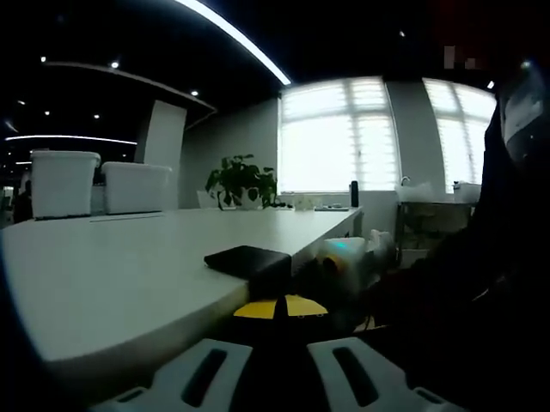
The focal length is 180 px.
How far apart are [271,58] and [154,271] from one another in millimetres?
2463

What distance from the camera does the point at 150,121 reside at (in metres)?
2.183

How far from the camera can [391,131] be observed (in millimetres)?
1908

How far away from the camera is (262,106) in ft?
9.174

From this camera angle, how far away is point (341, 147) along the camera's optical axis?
7.381 ft

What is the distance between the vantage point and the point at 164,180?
81.4 centimetres

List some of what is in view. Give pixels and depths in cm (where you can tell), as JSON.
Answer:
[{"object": "potted plant", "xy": [241, 178], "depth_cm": 96.9}, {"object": "desk", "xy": [128, 266]}]

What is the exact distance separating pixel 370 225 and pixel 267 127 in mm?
2157

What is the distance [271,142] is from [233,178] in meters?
1.952

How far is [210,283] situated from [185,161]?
451.7 cm

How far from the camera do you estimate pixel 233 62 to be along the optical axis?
2.133 metres

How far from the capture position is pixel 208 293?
0.281ft

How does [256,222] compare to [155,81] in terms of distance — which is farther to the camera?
[155,81]

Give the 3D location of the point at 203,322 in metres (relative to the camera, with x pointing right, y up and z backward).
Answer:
(-0.037, -0.054, -0.068)

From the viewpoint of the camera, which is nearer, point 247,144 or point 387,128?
point 387,128

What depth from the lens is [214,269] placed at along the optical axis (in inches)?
4.75

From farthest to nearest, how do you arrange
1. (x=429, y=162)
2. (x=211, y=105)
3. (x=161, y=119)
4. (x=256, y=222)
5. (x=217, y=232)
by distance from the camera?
(x=211, y=105) → (x=161, y=119) → (x=429, y=162) → (x=256, y=222) → (x=217, y=232)

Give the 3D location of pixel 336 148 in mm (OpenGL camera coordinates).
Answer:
(759, 834, -2285)
